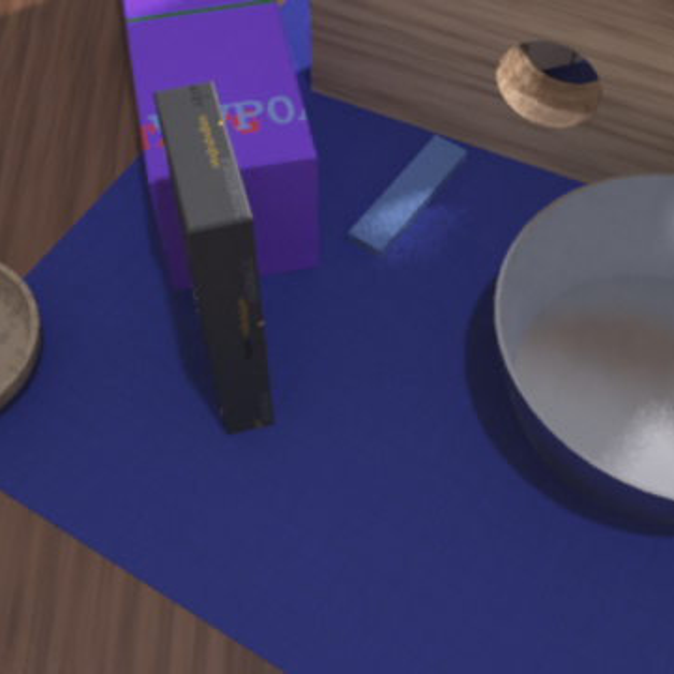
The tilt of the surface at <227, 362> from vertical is 0°.
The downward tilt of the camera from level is 58°.
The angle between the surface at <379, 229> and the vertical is 90°.
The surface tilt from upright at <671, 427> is 90°.
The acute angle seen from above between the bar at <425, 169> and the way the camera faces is 35°.
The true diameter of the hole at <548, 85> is 0.040 metres.
